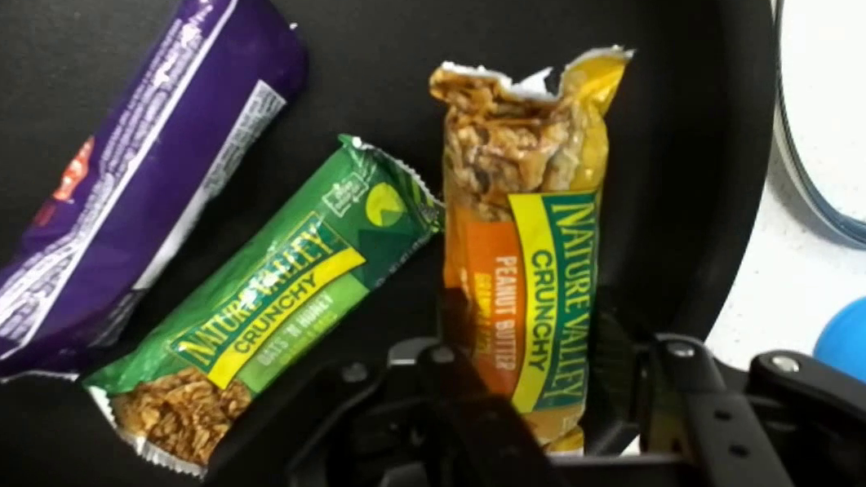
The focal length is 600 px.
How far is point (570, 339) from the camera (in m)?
0.153
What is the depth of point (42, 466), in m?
0.199
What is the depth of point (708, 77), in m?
0.189
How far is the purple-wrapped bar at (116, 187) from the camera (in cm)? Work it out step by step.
True size ~ 3.9 cm
Opposite edges: (74, 158), (185, 237)
Size in the image = sqrt((185 - 74)**2 + (237 - 158)**2) = 136 px
Depth = focal length * true size / size in the image = 600 * 3.9 / 136 = 17.2 cm
